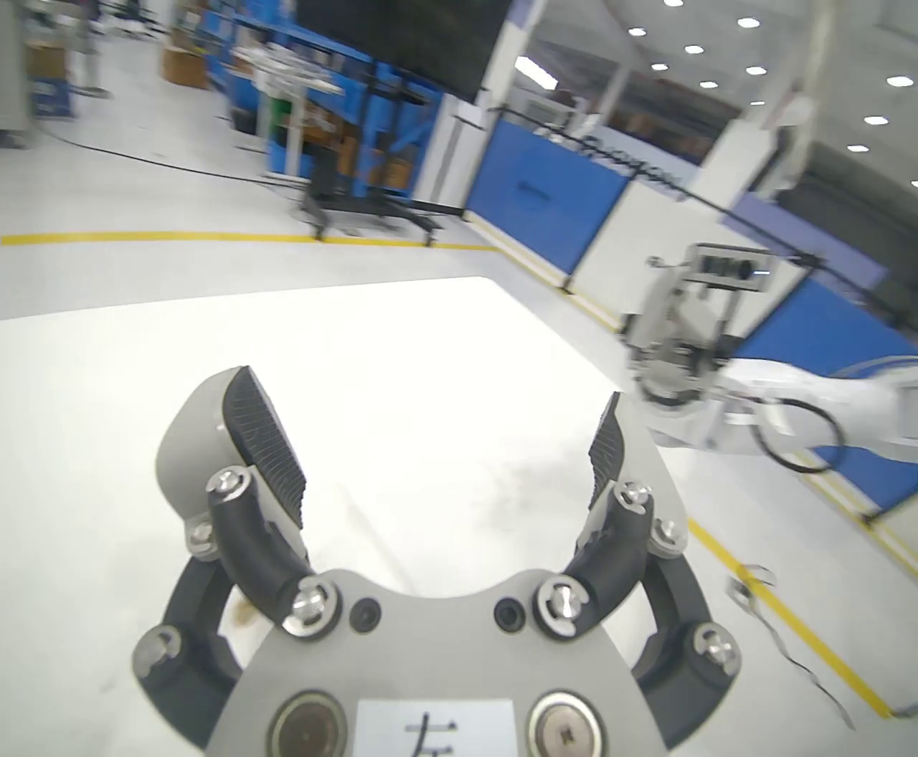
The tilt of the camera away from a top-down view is 54°.
